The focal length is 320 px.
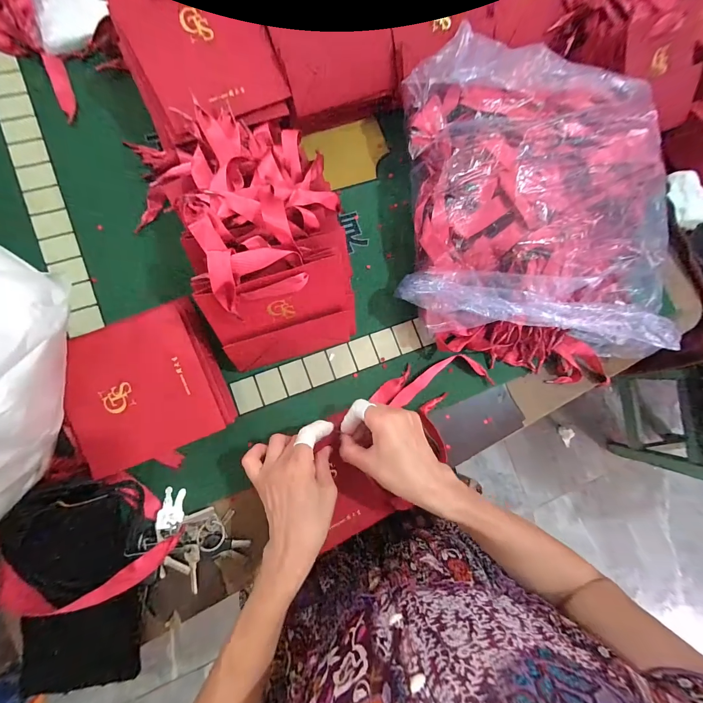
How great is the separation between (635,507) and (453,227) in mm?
1105

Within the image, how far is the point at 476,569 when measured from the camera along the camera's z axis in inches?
13.49

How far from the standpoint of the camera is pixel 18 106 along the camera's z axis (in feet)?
1.275

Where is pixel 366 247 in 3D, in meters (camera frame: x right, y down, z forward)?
(0.021, -0.142, 0.443)

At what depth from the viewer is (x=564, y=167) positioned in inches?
13.91

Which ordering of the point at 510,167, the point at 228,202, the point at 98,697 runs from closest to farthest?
the point at 228,202, the point at 510,167, the point at 98,697

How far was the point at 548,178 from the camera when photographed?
341mm

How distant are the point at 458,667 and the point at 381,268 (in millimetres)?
397

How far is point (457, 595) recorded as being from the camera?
297 millimetres

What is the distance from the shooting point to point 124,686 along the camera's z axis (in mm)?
777

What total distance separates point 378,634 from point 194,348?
12.49 inches

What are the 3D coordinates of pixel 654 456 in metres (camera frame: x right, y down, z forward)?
(0.786, 0.273, 0.842)

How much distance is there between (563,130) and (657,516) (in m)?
1.182

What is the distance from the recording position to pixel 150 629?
0.348 metres

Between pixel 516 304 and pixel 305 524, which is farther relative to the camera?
pixel 516 304

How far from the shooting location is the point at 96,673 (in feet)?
1.083

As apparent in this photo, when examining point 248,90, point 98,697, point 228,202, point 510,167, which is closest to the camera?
point 228,202

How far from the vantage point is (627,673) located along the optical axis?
225 millimetres

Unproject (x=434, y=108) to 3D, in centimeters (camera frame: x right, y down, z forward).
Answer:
(10.0, -29.2, 38.9)

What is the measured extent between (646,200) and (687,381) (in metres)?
0.557

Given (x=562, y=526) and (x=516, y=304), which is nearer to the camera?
(x=516, y=304)

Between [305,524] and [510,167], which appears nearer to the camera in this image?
[305,524]

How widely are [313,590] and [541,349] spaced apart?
42.5 centimetres
